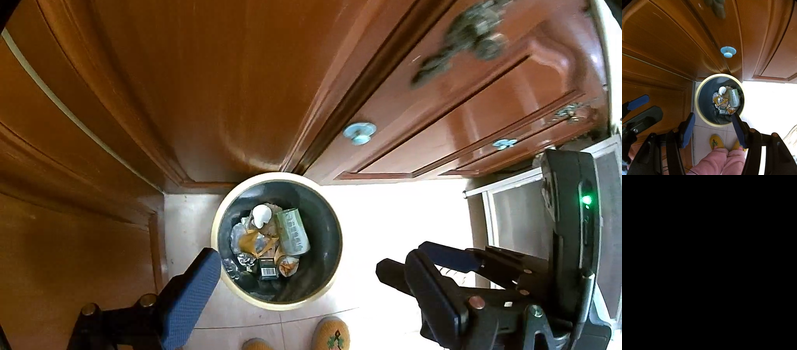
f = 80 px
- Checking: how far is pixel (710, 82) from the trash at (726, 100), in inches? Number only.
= 6.6
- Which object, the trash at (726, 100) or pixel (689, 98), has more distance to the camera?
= pixel (689, 98)
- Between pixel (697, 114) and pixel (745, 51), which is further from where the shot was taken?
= pixel (697, 114)
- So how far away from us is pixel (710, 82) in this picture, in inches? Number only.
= 16.3
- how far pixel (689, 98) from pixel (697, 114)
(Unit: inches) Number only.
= 6.0
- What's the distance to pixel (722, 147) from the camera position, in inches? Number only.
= 19.0
